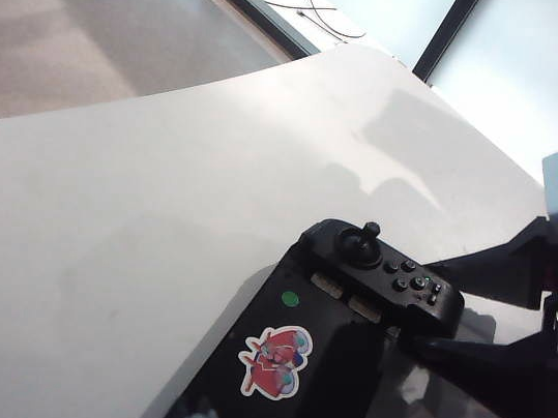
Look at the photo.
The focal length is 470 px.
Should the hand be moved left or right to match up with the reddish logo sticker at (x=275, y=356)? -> Right
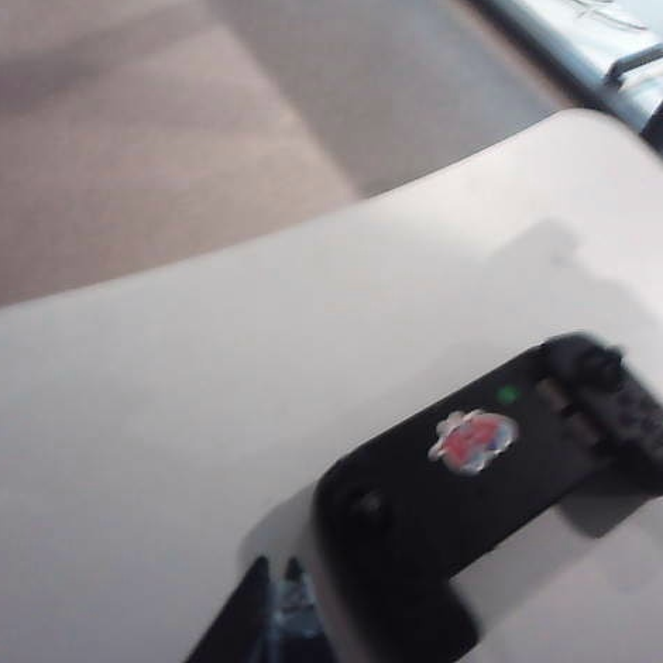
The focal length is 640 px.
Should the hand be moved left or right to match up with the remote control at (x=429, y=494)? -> Right
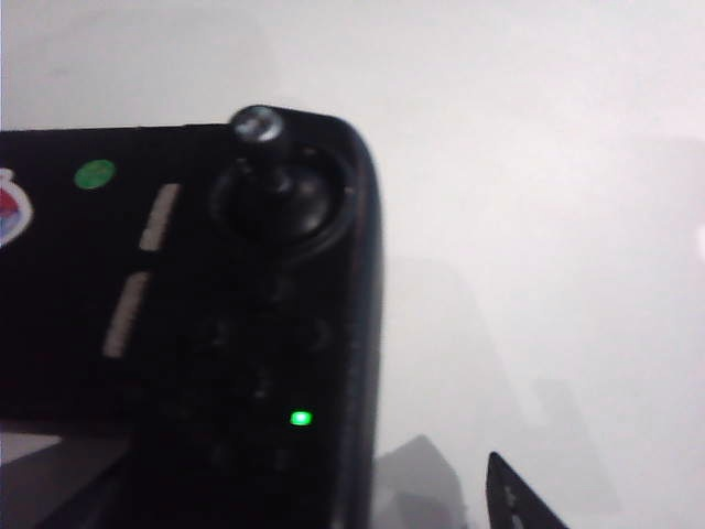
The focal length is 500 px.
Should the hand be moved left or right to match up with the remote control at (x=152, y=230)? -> Left
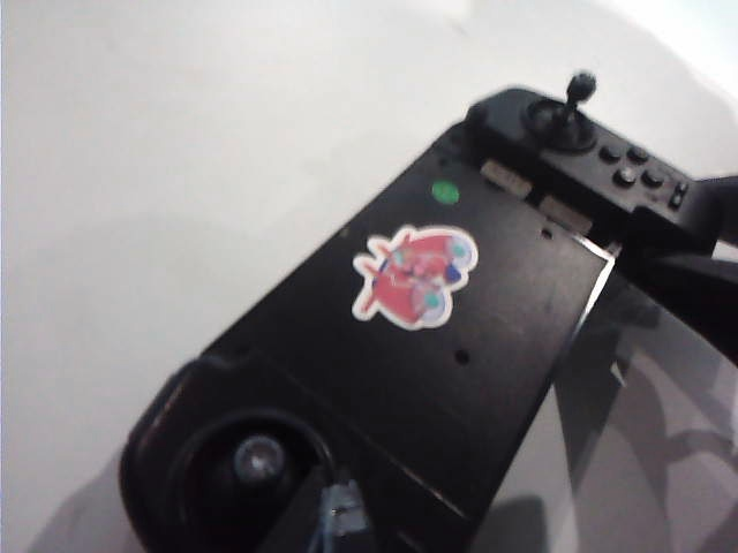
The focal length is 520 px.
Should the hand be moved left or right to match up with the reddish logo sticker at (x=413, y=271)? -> Right
